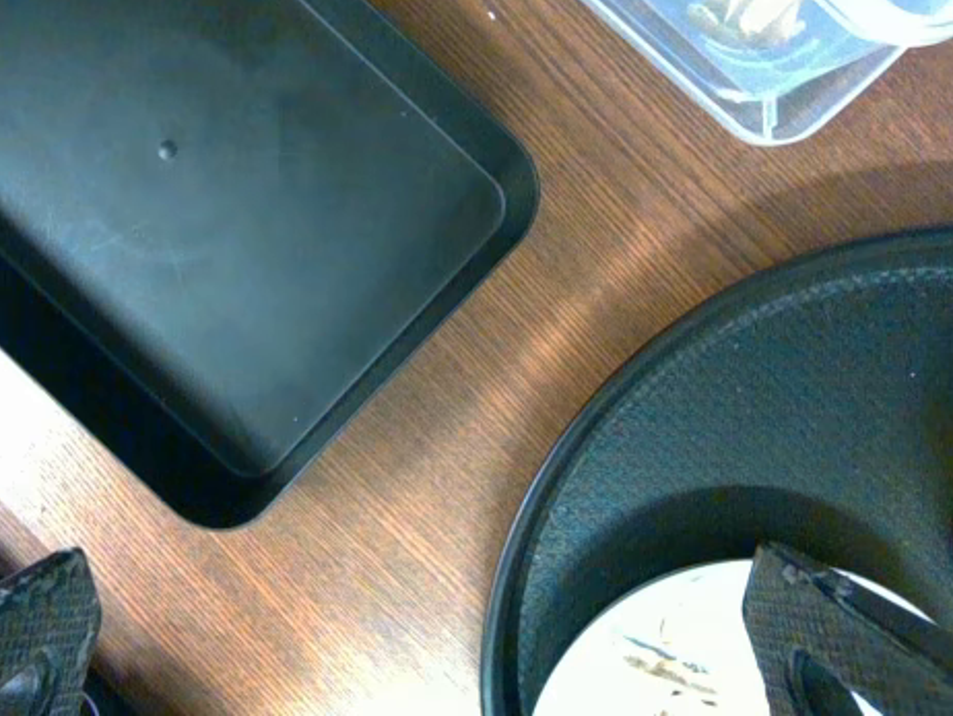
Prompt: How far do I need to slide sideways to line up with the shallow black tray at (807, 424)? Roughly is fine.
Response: Right 16 cm

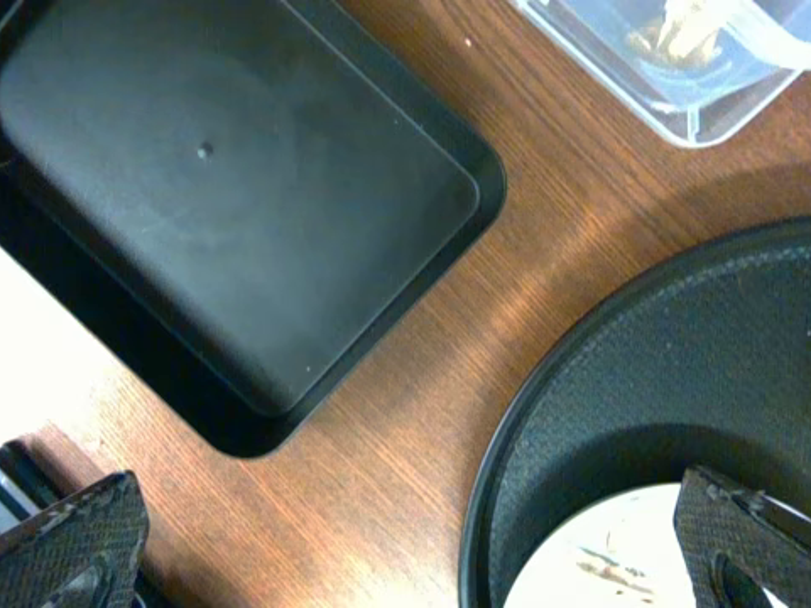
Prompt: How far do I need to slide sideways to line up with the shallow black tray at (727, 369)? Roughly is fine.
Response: Right 16 cm

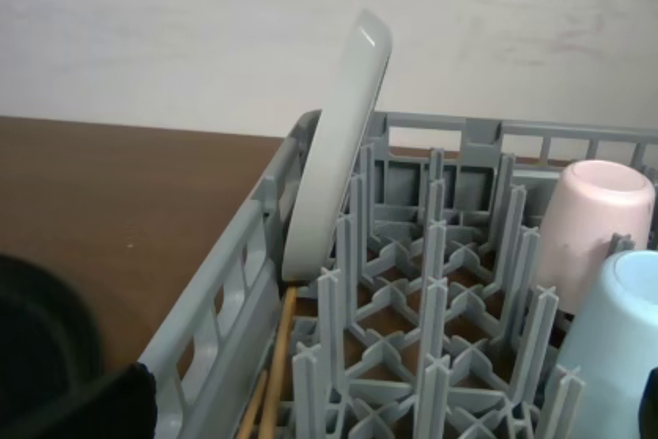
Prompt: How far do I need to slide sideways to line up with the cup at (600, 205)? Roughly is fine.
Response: Right 12 cm

